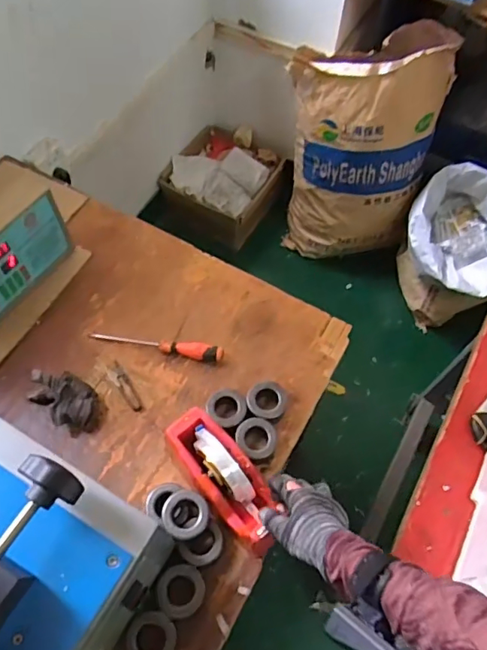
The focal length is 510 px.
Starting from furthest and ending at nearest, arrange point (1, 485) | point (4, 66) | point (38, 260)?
1. point (4, 66)
2. point (38, 260)
3. point (1, 485)

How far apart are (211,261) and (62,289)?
265mm

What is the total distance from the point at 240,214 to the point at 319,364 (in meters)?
0.853

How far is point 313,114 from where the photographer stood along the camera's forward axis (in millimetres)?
1317

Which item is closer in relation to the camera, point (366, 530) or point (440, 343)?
point (366, 530)

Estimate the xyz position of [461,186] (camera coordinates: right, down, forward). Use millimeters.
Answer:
(630, -401, 1483)

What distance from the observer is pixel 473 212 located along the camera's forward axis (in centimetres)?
149.5

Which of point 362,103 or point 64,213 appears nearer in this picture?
point 64,213

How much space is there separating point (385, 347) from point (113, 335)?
971 millimetres

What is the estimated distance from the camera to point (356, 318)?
5.264 ft

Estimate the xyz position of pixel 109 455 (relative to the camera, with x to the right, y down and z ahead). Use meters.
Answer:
(-0.199, 0.193, 0.755)

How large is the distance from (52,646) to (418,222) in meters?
1.272

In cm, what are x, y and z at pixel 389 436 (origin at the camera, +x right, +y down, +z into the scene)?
(40.4, 30.7, 140.7)

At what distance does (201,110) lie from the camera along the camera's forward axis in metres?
1.653

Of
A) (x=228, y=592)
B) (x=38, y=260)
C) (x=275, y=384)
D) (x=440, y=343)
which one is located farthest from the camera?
(x=440, y=343)

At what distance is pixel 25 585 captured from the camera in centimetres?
49.3

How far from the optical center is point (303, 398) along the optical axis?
80.5 centimetres

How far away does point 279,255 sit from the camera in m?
1.705

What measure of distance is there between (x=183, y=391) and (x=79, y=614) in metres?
0.358

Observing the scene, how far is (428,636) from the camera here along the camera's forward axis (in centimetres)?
41.1

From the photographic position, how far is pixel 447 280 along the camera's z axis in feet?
4.503

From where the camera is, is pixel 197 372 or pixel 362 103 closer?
pixel 197 372

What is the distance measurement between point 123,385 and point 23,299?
23.7cm
